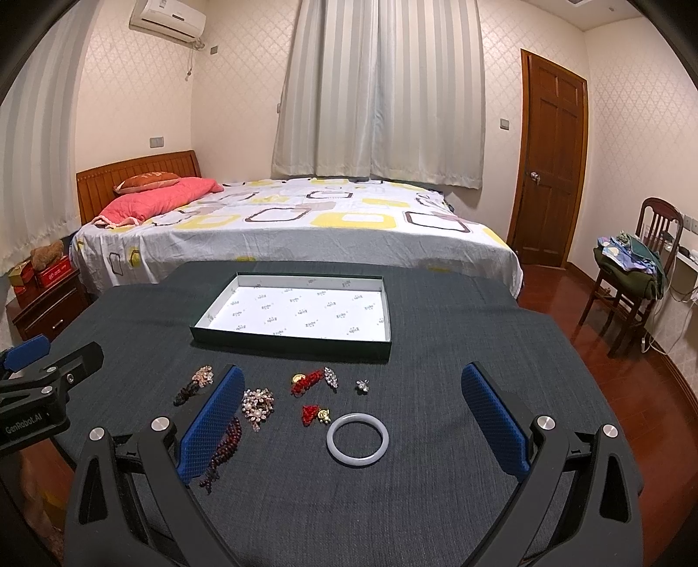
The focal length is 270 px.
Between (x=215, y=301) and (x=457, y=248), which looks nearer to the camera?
(x=215, y=301)

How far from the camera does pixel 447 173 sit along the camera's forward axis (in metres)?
1.82

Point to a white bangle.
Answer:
(357, 445)

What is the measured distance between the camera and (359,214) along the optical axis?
884 mm

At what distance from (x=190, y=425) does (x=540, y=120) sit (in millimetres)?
2607

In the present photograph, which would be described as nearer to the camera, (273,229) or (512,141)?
(273,229)

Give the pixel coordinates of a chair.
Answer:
[646, 284]

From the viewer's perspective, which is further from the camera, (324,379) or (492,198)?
(492,198)

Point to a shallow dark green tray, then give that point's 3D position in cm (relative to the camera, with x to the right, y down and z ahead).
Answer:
(288, 345), at (-9.4, 7.7, 38.1)

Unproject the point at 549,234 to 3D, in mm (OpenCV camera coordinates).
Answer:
(1856, -543, 1974)

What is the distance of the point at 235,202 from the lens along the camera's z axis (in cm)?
120.8

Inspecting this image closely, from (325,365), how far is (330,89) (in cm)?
200.6

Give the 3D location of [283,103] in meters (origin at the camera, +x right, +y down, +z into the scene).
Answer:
(-0.542, -1.486, 1.665)

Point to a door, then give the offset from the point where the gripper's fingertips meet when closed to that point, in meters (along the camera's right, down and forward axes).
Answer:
(549, 175), offset (1.705, -1.054, 1.555)

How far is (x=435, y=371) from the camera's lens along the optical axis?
0.36 meters

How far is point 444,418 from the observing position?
29.3 cm

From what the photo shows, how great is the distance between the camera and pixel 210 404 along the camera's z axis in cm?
7.8

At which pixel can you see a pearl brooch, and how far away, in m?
(258, 402), 0.300 m

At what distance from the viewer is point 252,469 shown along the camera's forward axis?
22.5cm

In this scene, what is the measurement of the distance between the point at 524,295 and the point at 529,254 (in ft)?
2.38

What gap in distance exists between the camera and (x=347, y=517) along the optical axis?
18.7 cm

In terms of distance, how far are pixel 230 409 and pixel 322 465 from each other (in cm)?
20.1
